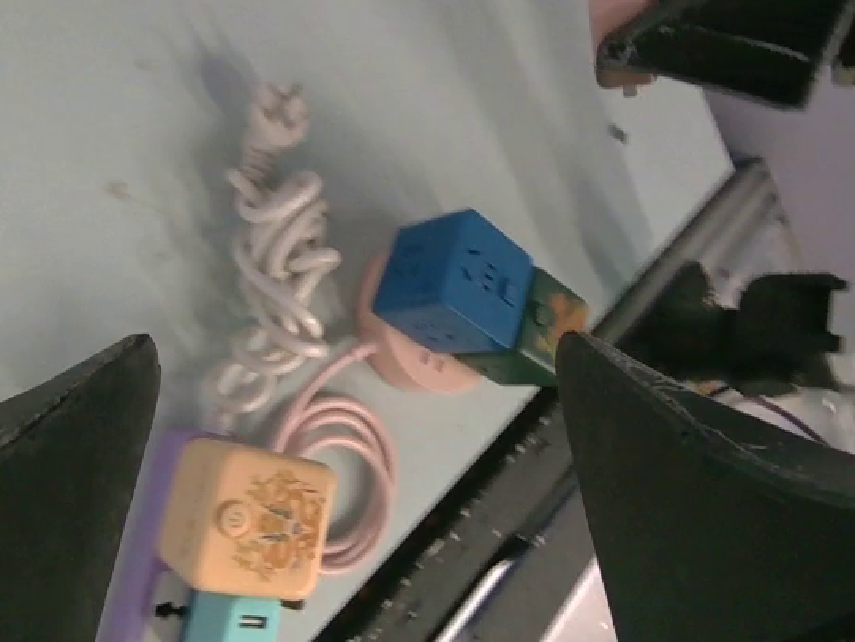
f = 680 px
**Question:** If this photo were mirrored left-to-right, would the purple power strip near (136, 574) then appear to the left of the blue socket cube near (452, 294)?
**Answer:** No.

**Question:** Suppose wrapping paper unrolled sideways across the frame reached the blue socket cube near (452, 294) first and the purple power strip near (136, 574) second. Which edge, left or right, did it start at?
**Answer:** Right.

